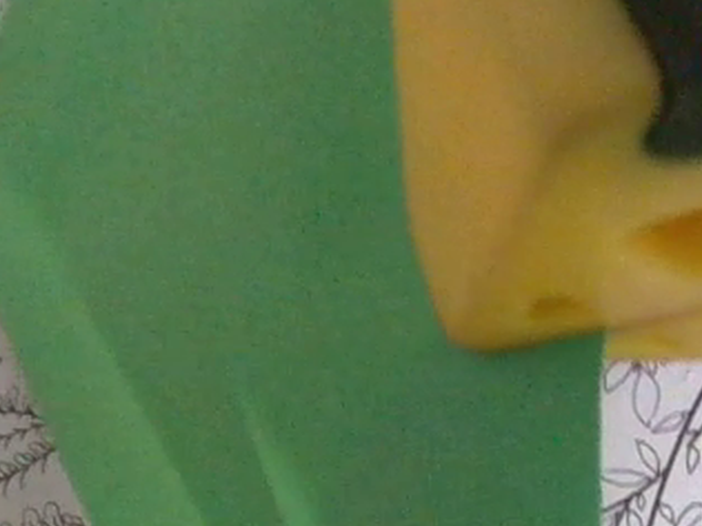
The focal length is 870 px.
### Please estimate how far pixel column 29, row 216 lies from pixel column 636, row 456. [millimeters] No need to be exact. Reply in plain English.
A string stretched from pixel column 29, row 216 to pixel column 636, row 456 would measure 107 millimetres.

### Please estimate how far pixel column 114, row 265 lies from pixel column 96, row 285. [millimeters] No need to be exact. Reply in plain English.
A string stretched from pixel column 114, row 265 to pixel column 96, row 285 would measure 6 millimetres.

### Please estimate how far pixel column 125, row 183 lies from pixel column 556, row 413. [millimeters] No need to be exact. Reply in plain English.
A string stretched from pixel column 125, row 183 to pixel column 556, row 413 would measure 82 millimetres.

